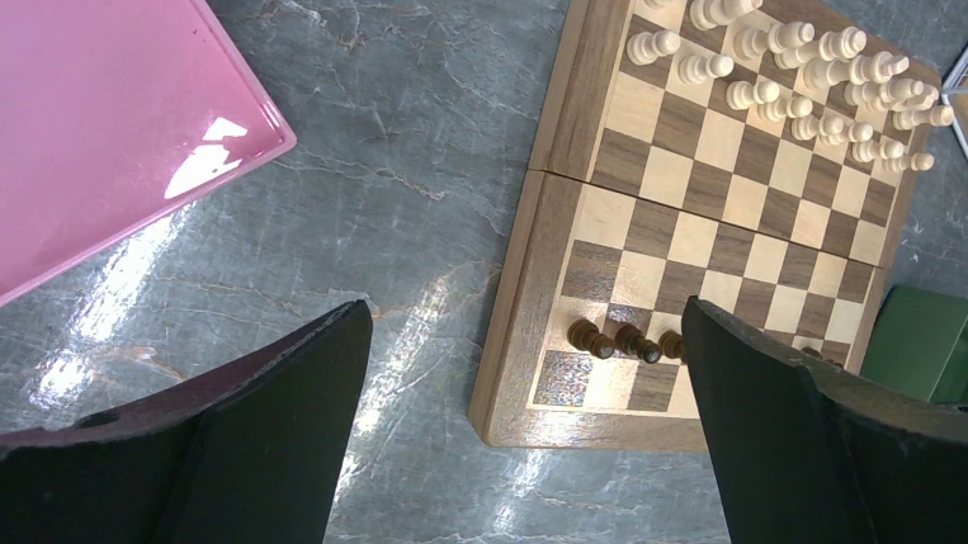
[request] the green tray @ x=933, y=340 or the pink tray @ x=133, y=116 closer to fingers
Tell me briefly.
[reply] The pink tray is closer.
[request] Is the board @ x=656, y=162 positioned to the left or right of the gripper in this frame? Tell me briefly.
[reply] I'd say right.
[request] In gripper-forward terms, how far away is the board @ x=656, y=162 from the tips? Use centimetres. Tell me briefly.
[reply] 13.8 centimeters more.
